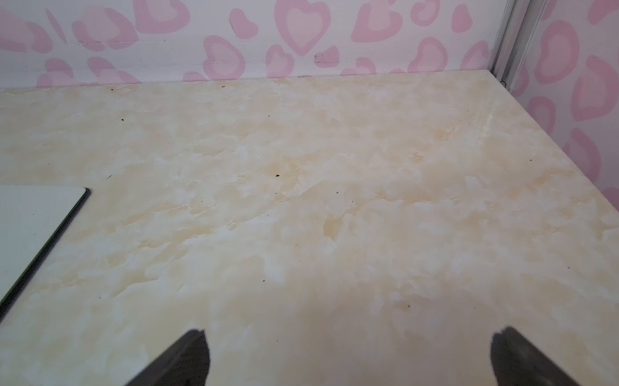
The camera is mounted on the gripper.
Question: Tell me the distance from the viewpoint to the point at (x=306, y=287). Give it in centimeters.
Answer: 20.3 cm

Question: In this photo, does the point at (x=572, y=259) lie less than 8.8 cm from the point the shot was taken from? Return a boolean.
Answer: false

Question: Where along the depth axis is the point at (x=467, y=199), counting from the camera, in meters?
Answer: 0.239 m

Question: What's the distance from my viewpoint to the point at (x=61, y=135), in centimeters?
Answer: 34.6 cm

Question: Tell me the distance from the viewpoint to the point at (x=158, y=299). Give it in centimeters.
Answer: 21.0 cm

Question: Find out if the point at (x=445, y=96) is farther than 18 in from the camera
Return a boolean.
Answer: false

